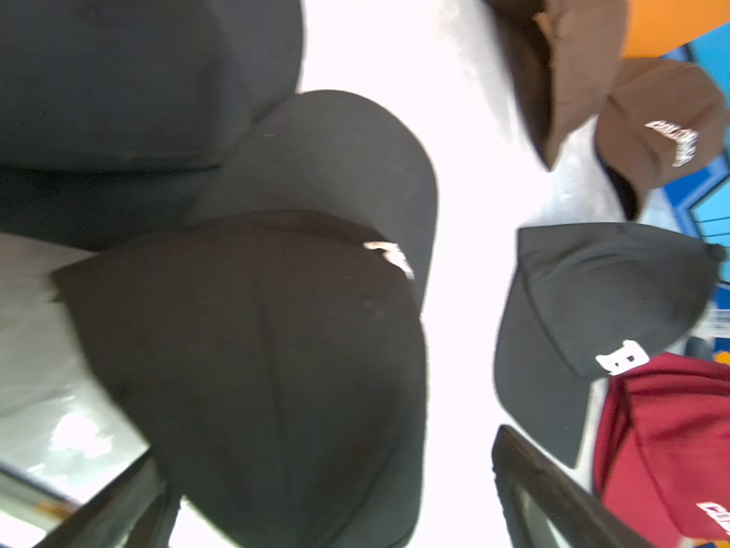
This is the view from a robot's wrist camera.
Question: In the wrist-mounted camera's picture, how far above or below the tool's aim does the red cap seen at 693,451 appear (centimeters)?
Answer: down: 20.3

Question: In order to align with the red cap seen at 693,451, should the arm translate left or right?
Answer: right

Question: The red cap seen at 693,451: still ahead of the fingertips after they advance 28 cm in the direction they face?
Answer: nope

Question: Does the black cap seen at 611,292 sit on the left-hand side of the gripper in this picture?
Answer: nope

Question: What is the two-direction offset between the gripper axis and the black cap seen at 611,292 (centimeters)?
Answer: right: 24.3; down: 5.6

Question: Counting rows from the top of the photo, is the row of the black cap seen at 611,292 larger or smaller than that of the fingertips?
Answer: smaller

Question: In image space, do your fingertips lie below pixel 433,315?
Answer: yep

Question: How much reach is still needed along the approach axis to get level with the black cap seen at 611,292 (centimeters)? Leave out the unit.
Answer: 17.8

